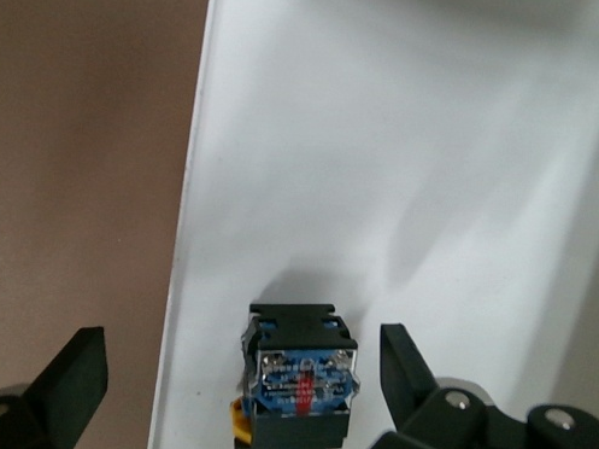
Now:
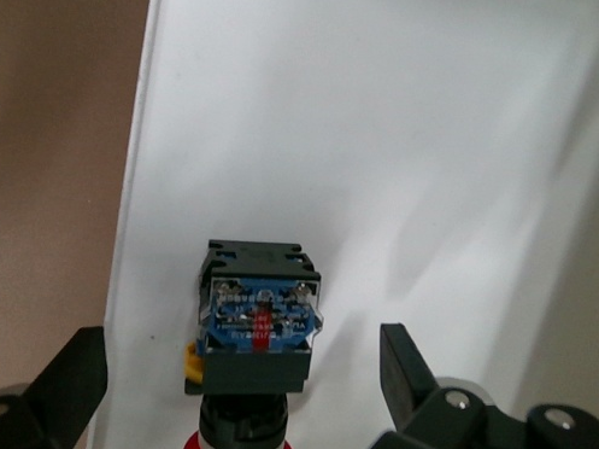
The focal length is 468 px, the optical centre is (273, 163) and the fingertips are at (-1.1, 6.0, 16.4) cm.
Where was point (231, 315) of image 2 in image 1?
[276, 383]
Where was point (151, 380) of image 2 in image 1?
[198, 433]
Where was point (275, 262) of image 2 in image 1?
[313, 329]
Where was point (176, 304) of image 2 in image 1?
[220, 361]
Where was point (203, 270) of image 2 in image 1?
[247, 338]
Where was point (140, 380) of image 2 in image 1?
[188, 433]
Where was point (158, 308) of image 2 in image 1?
[203, 364]
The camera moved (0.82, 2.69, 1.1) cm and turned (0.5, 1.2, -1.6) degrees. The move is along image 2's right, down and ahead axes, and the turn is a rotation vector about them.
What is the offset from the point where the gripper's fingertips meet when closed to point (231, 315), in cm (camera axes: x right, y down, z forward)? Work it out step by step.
Same point in image 1: (276, 383)
Lens distortion: small
With the camera's turn undone = (276, 383) rotated by (-0.5, -1.2, 1.6) degrees = (260, 388)
Shift in y = 388 - 315 = 73 px
Pixels from centre = 388 - 163 = 225 px
Depth = (focal length * move down - pixels from centre * move ahead) / shift = (468 * 2.69 - 225 * 1.1) / 73 = (1258.92 - 247.5) / 73 = 1011.42 / 73 = 13.9 cm
Right of the camera = (x - centre x) * depth / focal length = (231 - 273) * 13.9 / 468 = -1.2 cm
Down from the camera = (y - centre y) * depth / focal length = (315 - 163) * 13.9 / 468 = 4.5 cm
From the fingertips = (right, down, depth) - fingertips = (-1.2, 4.5, 13.9) - (-1.1, 6.0, 16.4) = (-0.1, -1.5, -2.5) cm
Between the fingers? maybe
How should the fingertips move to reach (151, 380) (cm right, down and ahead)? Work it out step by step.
Same point in image 1: (198, 433)
Lens distortion: small
With the camera's turn undone = (198, 433) rotated by (-0.5, -1.2, 1.6) degrees = (180, 437)
Shift in y = 437 - 380 = 57 px
Pixels from centre = 437 - 163 = 274 px
Depth = (focal length * move down - pixels from centre * move ahead) / shift = (468 * 2.69 - 274 * 1.1) / 57 = (1258.92 - 301.4) / 57 = 957.52 / 57 = 16.8 cm
Right of the camera = (x - centre x) * depth / focal length = (151 - 273) * 16.8 / 468 = -4.4 cm
Down from the camera = (y - centre y) * depth / focal length = (380 - 163) * 16.8 / 468 = 7.8 cm
From the fingertips = (right, down, depth) - fingertips = (-4.4, 7.8, 16.8) - (-1.1, 6.0, 16.4) = (-3.3, 1.8, 0.4) cm
Between the fingers? no
